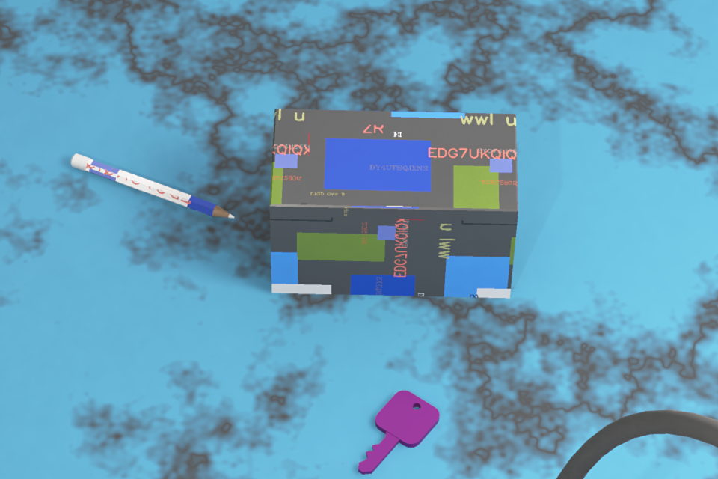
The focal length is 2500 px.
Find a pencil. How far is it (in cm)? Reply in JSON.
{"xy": [148, 186], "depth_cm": 129.1}
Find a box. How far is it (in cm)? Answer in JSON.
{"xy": [393, 203], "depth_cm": 120.3}
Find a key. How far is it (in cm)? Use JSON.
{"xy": [400, 426], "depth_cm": 120.5}
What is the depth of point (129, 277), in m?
1.263
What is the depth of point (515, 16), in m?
1.376
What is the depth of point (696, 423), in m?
0.858
